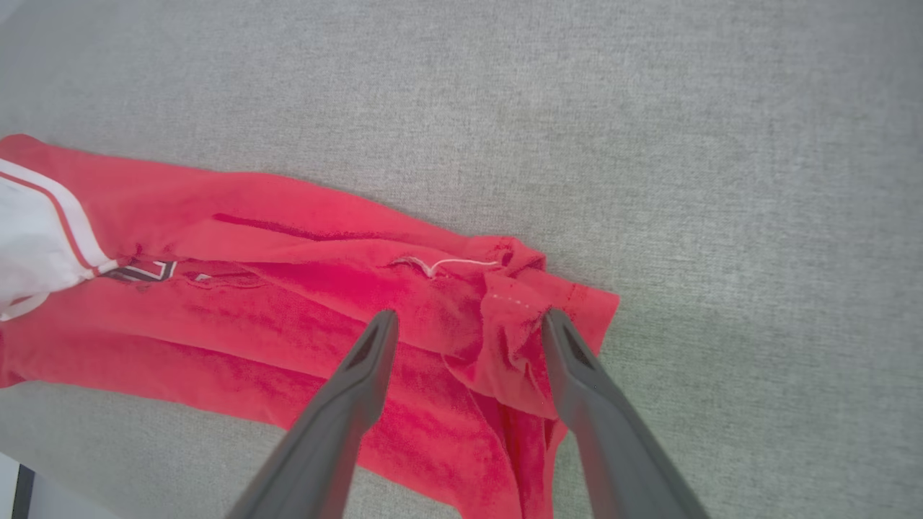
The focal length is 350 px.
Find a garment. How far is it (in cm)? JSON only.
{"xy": [197, 282], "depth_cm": 18.5}
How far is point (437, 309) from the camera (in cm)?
13.8
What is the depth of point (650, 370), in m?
0.141
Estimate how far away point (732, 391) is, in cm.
13.3
